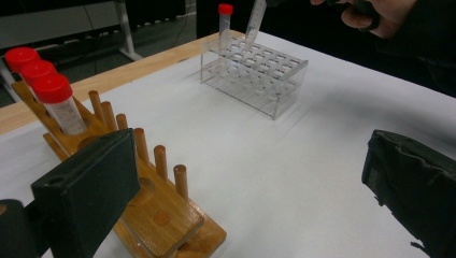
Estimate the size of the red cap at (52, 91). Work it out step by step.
True size ≈ 2.1 cm
Edge pixels: (47, 75), (56, 103)
Size in pixels = sqrt((56 - 47)^2 + (103 - 75)^2) = 29 px
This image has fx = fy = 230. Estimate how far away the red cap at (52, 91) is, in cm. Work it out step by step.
Depth = focal length * true size / size in pixels = 230 * 2.1 / 29 = 16.7 cm
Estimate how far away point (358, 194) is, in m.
0.27
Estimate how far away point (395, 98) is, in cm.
43.2
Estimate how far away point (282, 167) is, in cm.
29.0
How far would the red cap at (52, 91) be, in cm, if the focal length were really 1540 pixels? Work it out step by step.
Depth = focal length * true size / size in pixels = 1540 * 2.1 / 29 = 111.5 cm
